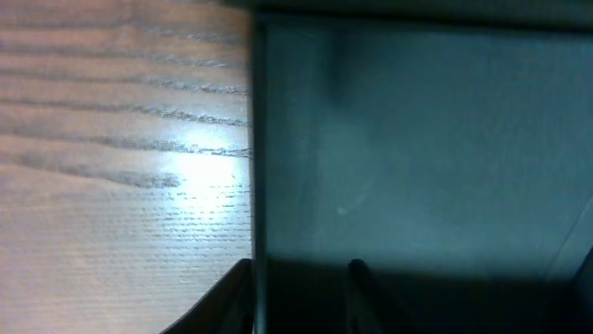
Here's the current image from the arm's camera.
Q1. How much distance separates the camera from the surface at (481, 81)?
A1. 12.9 cm.

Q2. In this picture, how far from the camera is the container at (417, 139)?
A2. 13.9 cm.

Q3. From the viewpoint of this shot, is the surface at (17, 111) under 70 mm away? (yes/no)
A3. No.

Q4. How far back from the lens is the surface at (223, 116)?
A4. 12.9 cm.

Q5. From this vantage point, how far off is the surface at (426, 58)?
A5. 12.3 cm.

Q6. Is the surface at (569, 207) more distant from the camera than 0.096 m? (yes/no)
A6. Yes.

